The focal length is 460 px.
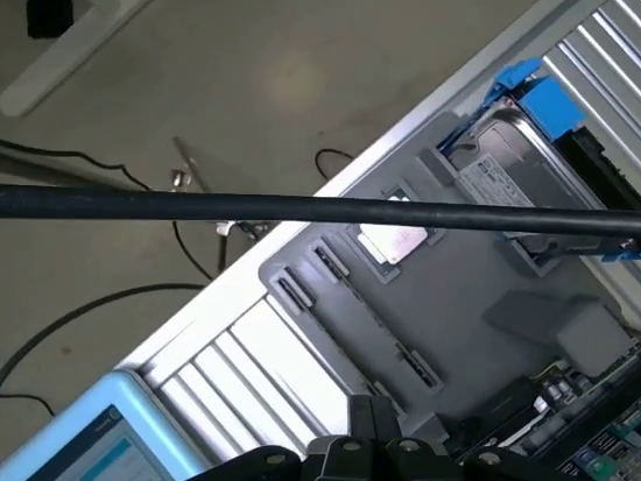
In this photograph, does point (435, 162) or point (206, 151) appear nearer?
point (435, 162)

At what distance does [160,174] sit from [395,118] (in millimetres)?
665

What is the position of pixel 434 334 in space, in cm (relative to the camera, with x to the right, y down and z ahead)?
(9.0, 7.5, 36.0)

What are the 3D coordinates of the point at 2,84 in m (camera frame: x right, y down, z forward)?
(-0.908, -0.447, 1.323)

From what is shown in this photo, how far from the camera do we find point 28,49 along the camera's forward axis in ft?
4.344

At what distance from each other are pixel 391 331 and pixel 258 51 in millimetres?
1122

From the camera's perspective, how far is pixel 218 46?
1.289 meters

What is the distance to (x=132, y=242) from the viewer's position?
1.266 meters

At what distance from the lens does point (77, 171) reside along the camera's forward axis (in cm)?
36.3

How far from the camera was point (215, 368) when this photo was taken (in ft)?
1.241

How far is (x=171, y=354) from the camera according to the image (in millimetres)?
380

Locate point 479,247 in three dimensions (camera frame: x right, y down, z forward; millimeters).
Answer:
(127, 6, 362)

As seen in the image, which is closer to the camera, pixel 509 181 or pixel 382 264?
pixel 509 181

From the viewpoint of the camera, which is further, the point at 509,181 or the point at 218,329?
the point at 218,329

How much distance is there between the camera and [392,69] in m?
1.254

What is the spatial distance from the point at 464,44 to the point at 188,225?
0.906m

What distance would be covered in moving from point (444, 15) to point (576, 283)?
1.123 meters

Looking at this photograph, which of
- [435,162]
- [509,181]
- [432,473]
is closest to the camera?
[432,473]

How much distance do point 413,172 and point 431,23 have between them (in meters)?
1.068

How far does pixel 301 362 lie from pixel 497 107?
245 millimetres

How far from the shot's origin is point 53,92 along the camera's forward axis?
1.311 meters

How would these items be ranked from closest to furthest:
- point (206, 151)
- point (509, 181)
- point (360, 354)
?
point (509, 181) < point (360, 354) < point (206, 151)

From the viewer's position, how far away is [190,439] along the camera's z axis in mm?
355
